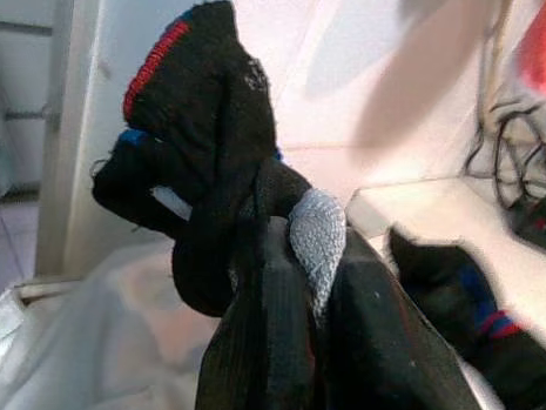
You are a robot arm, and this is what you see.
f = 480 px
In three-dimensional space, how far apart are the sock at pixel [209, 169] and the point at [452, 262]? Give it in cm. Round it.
It comes to 14 centimeters.

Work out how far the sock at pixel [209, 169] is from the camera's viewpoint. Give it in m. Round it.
It's about 0.12 meters away.

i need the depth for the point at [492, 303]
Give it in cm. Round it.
Approximately 21 centimeters.

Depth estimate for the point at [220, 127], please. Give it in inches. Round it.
The point at [220, 127] sits about 5 inches away.

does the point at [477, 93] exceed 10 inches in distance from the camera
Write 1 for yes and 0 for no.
1

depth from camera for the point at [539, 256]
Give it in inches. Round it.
Maybe 20 inches.

